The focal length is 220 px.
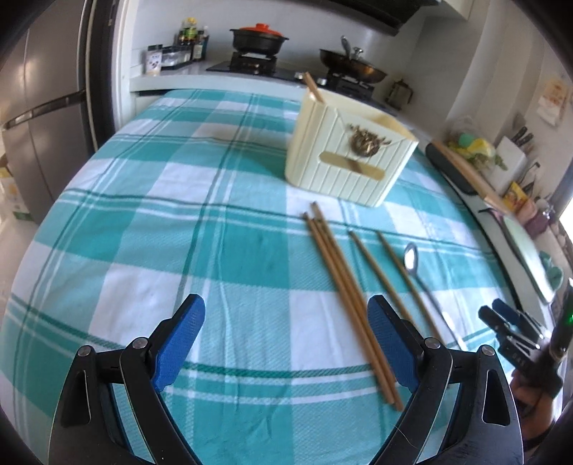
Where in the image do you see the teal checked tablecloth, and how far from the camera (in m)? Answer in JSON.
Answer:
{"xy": [179, 199], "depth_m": 0.241}

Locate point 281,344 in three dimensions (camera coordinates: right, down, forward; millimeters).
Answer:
(-3, 88, 166)

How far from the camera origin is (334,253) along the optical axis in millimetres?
240

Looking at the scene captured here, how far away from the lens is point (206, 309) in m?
0.169

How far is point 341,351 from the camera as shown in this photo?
17.1 cm

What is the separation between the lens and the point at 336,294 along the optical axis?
8.25 inches

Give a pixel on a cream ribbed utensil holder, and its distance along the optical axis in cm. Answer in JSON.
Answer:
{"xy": [350, 157], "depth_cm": 26.2}

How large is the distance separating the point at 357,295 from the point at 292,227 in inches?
4.13

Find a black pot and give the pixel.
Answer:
(259, 38)

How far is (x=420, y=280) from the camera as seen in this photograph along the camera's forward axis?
248 mm

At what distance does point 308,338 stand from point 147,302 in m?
0.141

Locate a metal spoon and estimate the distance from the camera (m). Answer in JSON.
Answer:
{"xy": [410, 258], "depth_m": 0.250}

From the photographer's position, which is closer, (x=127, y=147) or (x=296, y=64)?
(x=127, y=147)

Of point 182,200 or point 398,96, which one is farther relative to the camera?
point 398,96

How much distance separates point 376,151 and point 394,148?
0.025 metres

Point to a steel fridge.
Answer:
[47, 107]

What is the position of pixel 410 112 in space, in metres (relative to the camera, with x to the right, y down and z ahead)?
(0.690, -0.687, 0.932)

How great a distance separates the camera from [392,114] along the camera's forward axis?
2.391ft

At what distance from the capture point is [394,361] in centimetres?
7.4

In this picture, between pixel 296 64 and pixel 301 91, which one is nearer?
pixel 301 91

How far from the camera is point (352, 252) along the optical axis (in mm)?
251

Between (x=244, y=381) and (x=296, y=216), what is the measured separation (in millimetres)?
191
